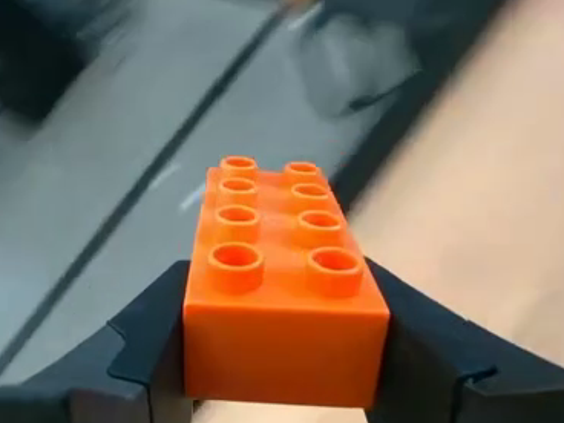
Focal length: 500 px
Q1. Let me know the depth of the orange studded brick at (281, 282).
A1. Approximately 8.4 cm.

Q2. Let me know the depth of the spot at (123, 272).
A2. Approximately 152.5 cm.

Q3. Let me know the depth of the spot at (356, 201).
A3. Approximately 32.8 cm.

Q4. Let me know the depth of the spot at (132, 169).
A4. Approximately 171.2 cm.

Q5. Let me know the depth of the spot at (282, 347).
A5. Approximately 7.9 cm.

Q6. Let me know the depth of the spot at (550, 262).
A6. Approximately 27.3 cm.

Q7. Determine whether the spot at (284, 146) or the spot at (549, 215) is closer to the camera.
A7. The spot at (549, 215) is the nearer one.

Q8. Estimate how far the orange studded brick at (281, 282) lies from the spot at (282, 347) in the physical scene.
A8. The distance is about 1.1 cm.

